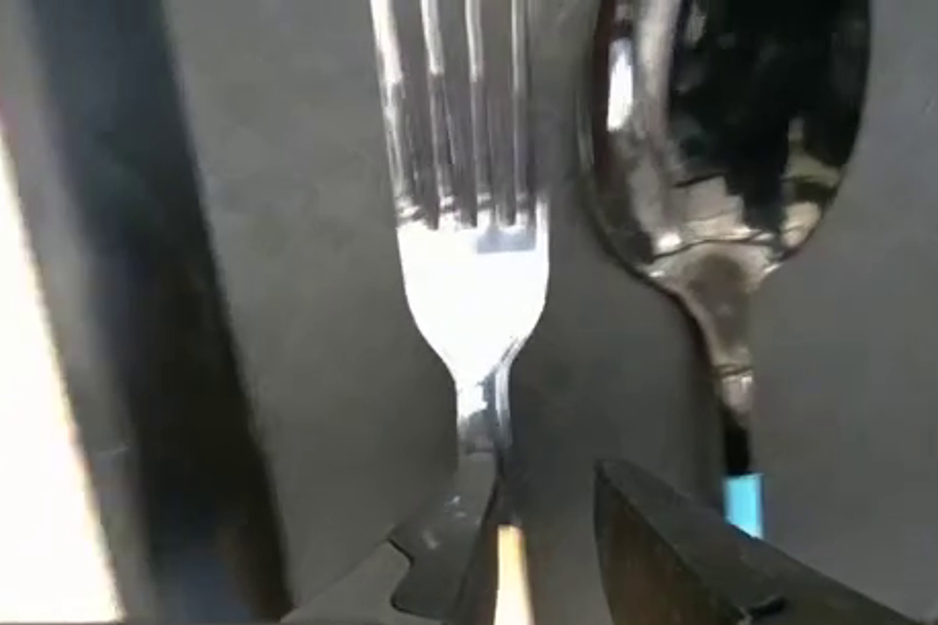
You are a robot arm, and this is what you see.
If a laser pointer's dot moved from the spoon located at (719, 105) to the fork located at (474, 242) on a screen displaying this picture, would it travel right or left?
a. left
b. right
a

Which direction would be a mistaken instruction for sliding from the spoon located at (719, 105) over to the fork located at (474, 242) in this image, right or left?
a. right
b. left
a

